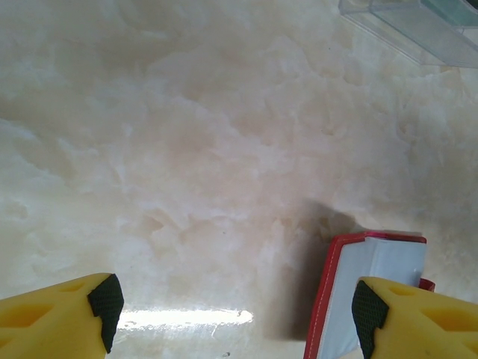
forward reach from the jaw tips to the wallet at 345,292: 9 cm
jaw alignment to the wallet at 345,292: right 8 cm, down 10 cm
